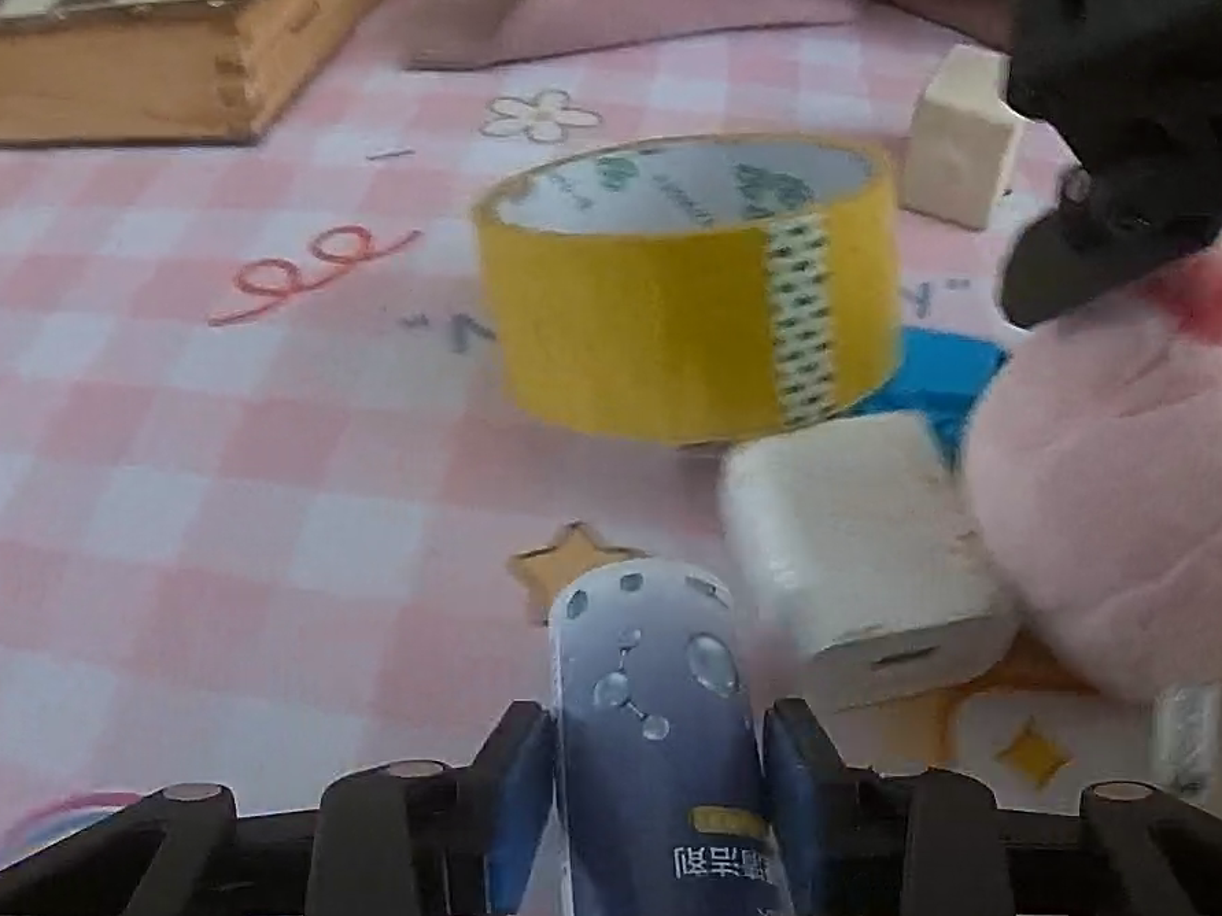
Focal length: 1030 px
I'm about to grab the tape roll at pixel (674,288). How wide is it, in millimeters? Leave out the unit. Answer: 82
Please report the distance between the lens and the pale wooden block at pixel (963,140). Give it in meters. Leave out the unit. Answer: 0.28
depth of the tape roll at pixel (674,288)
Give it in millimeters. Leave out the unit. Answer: 185
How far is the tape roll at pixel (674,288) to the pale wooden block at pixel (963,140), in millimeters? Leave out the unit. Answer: 143
